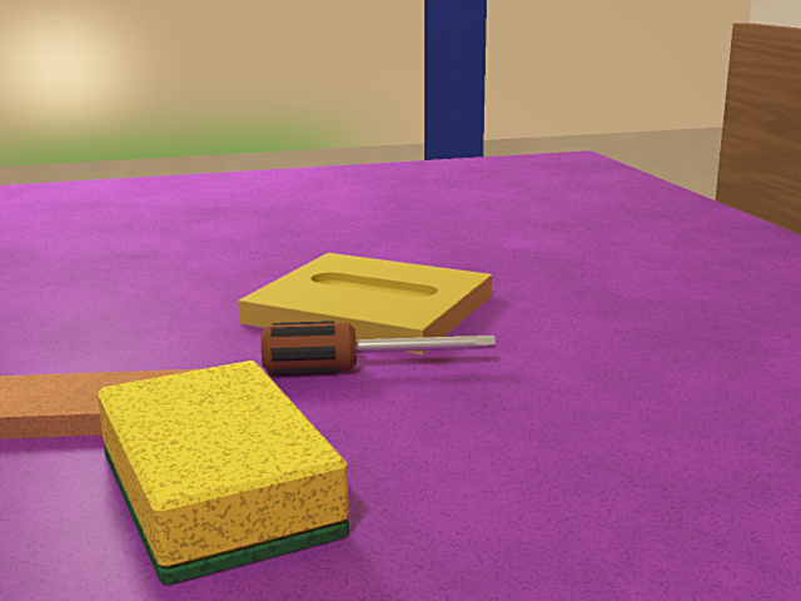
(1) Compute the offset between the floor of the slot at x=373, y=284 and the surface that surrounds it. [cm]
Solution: 0.5 cm
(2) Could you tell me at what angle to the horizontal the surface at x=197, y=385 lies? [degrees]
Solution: 0°
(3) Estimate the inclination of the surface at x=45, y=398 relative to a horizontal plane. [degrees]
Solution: 8°
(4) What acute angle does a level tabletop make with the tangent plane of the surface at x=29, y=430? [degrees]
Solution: 90°
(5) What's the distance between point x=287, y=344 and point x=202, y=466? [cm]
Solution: 14.0 cm
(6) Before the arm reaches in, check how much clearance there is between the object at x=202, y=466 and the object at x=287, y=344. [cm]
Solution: 4.2 cm
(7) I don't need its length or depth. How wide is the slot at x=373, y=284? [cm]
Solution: 2.2 cm
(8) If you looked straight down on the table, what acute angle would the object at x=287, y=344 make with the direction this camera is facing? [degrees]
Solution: 86°
